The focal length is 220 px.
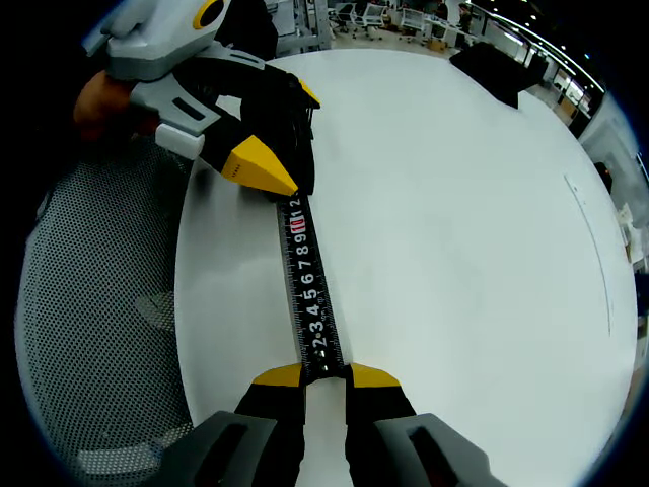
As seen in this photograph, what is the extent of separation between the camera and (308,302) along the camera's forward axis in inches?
4.75

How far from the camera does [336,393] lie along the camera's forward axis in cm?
11.7

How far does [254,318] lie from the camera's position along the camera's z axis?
13.5 cm

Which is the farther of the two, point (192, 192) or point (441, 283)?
point (192, 192)

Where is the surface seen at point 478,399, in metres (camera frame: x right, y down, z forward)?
(0.112, 0.105, 0.103)

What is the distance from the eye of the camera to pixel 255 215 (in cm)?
15.9

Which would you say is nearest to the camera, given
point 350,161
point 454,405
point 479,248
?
point 454,405

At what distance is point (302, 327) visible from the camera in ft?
0.381

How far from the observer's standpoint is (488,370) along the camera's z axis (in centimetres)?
10.9

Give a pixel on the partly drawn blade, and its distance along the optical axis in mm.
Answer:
[307,294], 122 mm

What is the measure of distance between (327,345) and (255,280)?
6.7 centimetres

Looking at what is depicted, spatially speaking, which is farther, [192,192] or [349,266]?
[192,192]

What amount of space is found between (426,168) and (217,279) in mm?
192

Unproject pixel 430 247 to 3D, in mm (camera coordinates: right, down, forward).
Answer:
(74, -7, 141)

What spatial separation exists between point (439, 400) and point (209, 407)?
0.167m

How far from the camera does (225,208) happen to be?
0.537ft

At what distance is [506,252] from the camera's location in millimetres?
134
